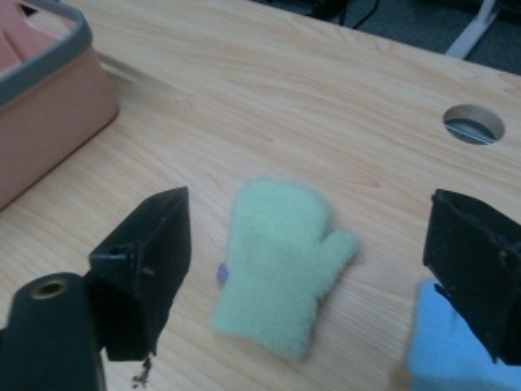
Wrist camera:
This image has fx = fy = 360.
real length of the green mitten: 10.2 cm
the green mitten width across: 7.0 cm
